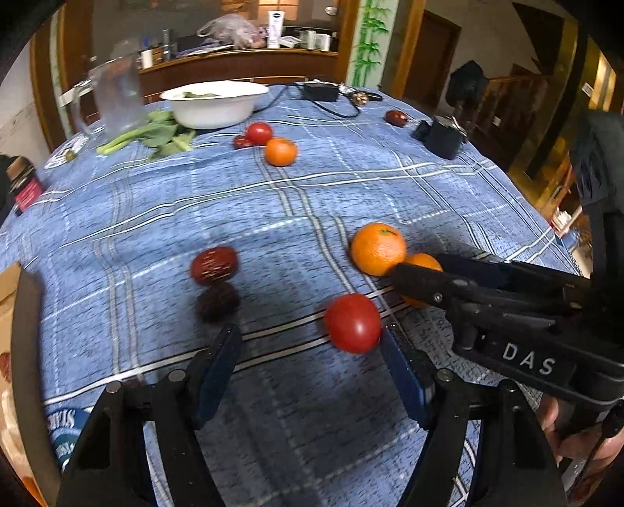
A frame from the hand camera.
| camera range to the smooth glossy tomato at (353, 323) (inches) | 4 |
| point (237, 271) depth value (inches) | 6 |
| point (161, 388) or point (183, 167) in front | point (161, 388) |
